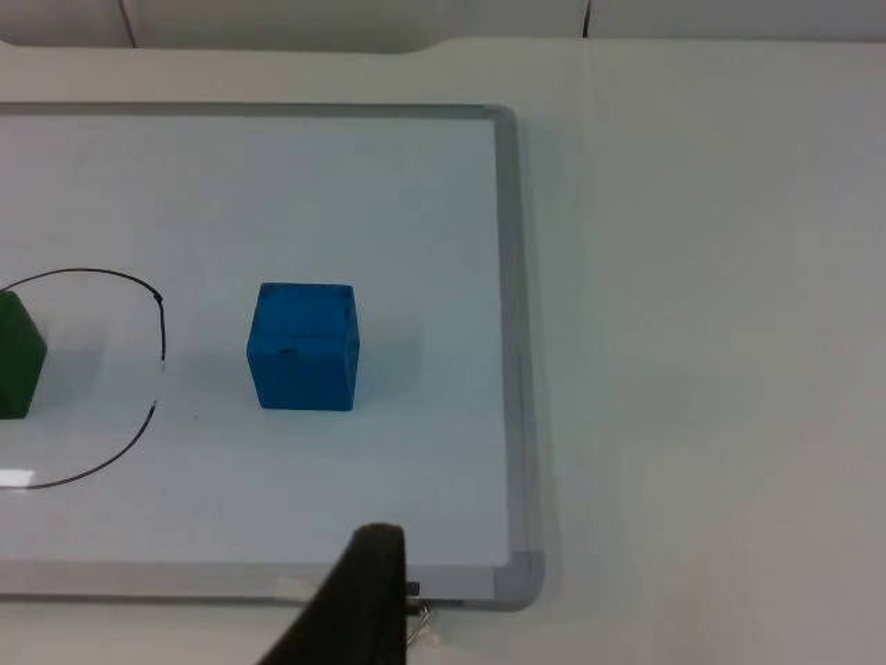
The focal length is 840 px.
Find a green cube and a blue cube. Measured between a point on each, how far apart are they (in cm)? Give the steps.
Green cube: pixel (22, 347), depth ≈ 45.9 cm
Blue cube: pixel (302, 349), depth ≈ 41.9 cm
Gap across the image ≈ 15.6 cm
Depth gap = 45.9 - 41.9 = 4.0 cm
Straight-line distance = √(gap across the image² + depth gap²) = √(15.6² + 4.0²) = 16.1 cm
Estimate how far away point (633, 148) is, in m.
0.611
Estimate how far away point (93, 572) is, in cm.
40.3
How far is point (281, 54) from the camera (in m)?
0.699
